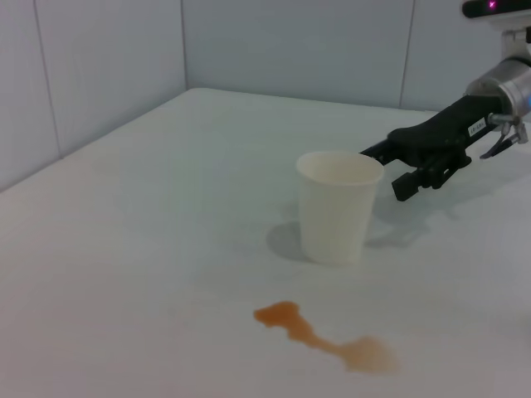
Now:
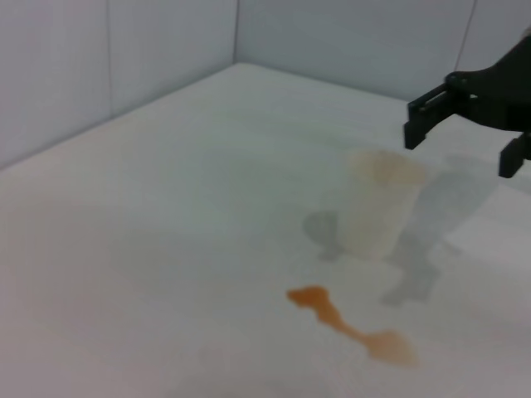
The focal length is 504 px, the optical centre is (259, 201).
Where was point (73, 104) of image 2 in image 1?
[12, 152]
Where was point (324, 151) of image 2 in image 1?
[281, 162]
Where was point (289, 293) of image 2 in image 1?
[257, 314]
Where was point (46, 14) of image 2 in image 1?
out of view
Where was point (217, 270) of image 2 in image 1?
[179, 302]
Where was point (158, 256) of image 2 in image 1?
[114, 297]
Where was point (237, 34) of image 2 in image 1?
[181, 59]
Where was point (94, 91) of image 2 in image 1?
[33, 135]
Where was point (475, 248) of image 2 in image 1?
[443, 237]
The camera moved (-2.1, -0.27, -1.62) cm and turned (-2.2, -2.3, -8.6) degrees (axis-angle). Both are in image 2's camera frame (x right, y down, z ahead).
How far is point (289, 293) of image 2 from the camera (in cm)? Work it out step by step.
Same point in image 1: (257, 314)
Lens distortion: small
Corrected for the turn = (257, 314) rotated by (2.2, 2.3, 8.6) degrees = (262, 294)
Shift in x = 262 - 289 = -27 px
Pixels from centre = 262 - 259 = 3 px
Depth = (focal length * move right - pixels from centre * move ahead) / shift = (504 * (-2.1) - 3 * (-1.62)) / (-27) = (-1058.4 - (-4.86)) / (-27) = -1053.54 / (-27) = 39.0 cm
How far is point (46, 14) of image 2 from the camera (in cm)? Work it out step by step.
Same point in image 1: out of view, so can't triangulate
Depth by eye ~ 48.2 cm
